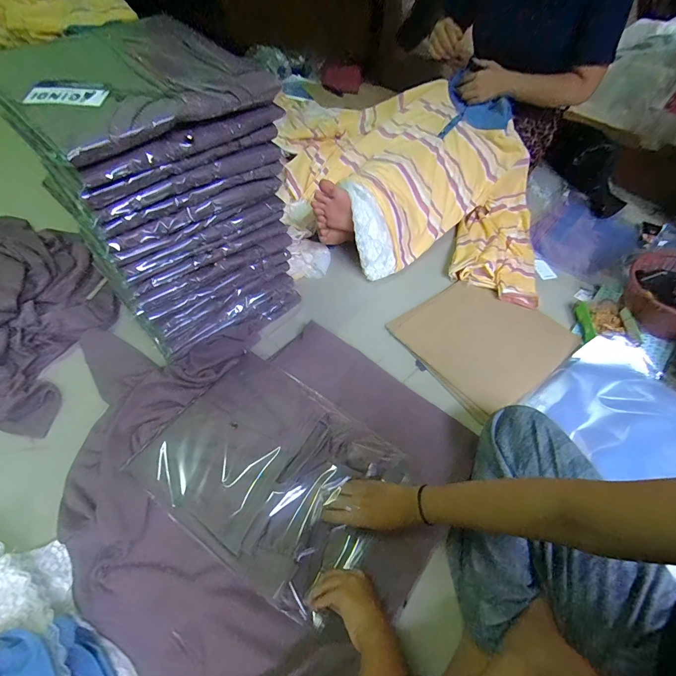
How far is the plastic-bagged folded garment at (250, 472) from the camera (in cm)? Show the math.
Edge pixels: (179, 414), (364, 559)
True span ≈ 35.2 cm
Span in pixels = √((364 - 179)² + (559 - 414)²) = 235 px
Focal length ≈ 350 px
Depth = focal length · true span / span in pixels = 350 · 35.2 / 235 = 52.4 cm
